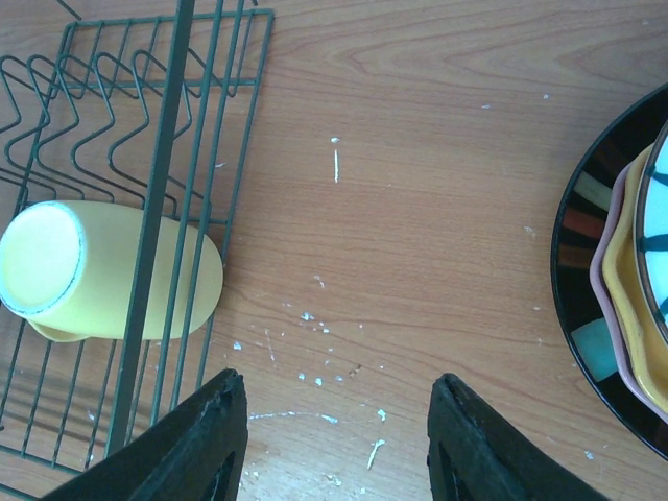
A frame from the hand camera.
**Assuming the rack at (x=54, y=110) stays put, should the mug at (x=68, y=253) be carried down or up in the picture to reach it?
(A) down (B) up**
B

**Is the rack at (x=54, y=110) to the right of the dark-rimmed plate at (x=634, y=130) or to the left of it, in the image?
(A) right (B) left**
B

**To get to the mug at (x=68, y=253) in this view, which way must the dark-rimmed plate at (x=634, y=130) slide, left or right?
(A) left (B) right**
A

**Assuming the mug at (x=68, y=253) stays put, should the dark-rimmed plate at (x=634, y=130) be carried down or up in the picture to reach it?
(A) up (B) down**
B

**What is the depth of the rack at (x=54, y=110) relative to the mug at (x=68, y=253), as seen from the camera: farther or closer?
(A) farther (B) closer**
A

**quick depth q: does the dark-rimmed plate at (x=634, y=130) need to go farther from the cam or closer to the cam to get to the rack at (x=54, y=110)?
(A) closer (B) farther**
B

